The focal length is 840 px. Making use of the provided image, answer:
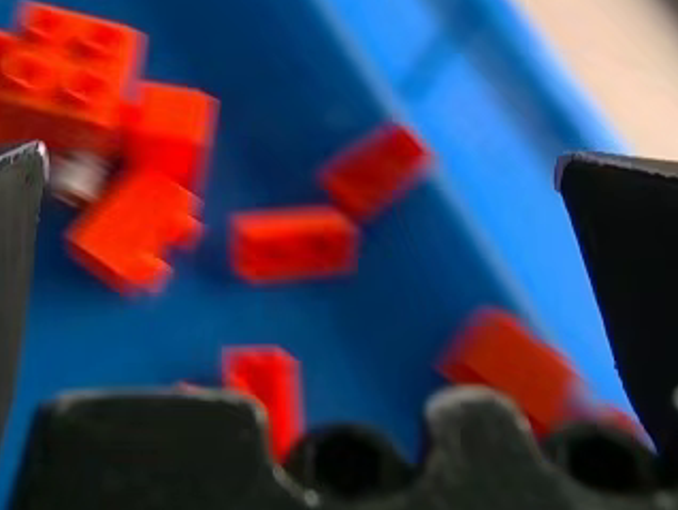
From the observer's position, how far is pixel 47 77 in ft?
0.629

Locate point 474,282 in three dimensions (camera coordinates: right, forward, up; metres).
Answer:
(0.035, 0.230, -0.007)

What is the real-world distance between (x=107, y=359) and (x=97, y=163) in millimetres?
48

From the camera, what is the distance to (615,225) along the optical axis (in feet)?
0.314

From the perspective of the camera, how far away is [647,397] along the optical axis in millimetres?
92

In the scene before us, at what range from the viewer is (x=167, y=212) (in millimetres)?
205

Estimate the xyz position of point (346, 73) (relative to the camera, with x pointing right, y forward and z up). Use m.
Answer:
(0.002, 0.242, 0.053)

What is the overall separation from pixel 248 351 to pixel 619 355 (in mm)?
126

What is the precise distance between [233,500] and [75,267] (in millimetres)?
171

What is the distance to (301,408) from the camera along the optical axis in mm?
210

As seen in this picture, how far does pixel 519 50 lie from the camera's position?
22.1cm

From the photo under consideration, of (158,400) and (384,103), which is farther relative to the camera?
(384,103)

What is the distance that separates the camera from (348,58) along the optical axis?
243 millimetres

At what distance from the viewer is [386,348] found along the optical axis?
220 mm

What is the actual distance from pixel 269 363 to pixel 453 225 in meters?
0.068

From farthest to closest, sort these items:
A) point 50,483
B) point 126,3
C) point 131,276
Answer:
point 126,3 → point 131,276 → point 50,483

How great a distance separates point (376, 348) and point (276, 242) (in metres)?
0.038

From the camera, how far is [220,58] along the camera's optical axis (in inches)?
9.29

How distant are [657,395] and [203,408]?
0.171ft

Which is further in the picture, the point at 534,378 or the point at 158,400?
the point at 534,378

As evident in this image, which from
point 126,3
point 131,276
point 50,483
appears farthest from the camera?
point 126,3

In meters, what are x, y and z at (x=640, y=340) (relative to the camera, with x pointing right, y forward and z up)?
(0.031, 0.092, -0.008)
